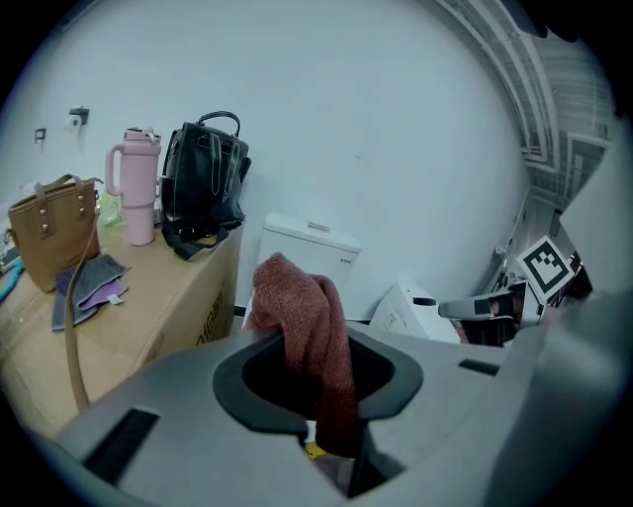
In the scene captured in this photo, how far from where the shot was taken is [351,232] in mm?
733

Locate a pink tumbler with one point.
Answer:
[137, 186]

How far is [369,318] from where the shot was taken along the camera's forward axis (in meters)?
1.107

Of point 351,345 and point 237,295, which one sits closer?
point 351,345

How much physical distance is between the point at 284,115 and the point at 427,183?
2.625ft

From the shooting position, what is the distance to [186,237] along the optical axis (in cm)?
28.5

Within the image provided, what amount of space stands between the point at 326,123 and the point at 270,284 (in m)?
0.674

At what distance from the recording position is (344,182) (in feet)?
2.016

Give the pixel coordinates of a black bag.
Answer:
[203, 188]

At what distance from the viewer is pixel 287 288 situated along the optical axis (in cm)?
8.1

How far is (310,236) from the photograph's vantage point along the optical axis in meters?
0.468

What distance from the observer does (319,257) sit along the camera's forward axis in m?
0.511

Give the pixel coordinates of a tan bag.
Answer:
[47,229]

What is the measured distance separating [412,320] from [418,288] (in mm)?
335

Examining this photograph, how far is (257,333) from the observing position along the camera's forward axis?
85 millimetres

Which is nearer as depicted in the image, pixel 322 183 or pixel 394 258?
pixel 322 183

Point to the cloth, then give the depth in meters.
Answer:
[309, 326], 0.077 meters

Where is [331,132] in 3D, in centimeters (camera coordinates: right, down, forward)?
(6.1, -48.5, 50.8)

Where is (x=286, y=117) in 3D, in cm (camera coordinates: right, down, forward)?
(-11.7, -51.7, 45.2)

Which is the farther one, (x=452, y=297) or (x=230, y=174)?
(x=452, y=297)

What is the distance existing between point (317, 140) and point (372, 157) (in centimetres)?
25.5
